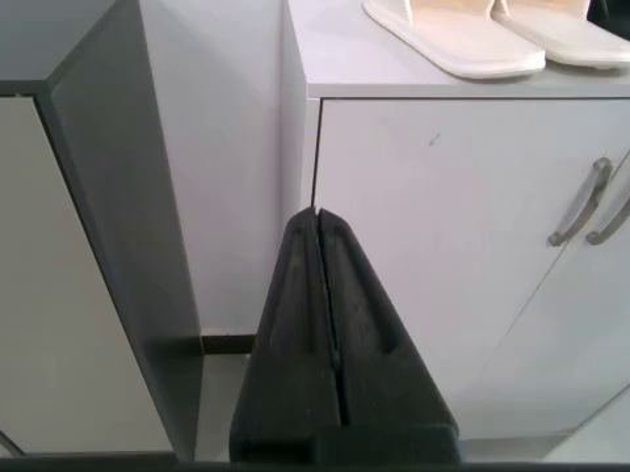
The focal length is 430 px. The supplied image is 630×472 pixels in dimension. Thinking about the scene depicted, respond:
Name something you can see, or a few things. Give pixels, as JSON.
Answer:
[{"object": "handles", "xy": [595, 199]}]

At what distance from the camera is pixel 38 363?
1.625 feet

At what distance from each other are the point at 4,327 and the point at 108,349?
0.370 ft

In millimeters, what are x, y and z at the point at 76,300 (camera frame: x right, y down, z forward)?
(-250, 68, 430)

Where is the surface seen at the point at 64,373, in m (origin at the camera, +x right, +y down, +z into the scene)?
(-0.315, 0.173, 0.513)

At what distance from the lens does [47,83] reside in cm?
30.2

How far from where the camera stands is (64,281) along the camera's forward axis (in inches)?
16.16

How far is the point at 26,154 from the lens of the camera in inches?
12.65

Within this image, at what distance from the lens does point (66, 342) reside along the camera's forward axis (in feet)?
1.55

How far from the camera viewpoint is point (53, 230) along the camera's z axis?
36.9 centimetres

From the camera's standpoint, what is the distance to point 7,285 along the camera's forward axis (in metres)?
0.41

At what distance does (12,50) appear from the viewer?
0.34m
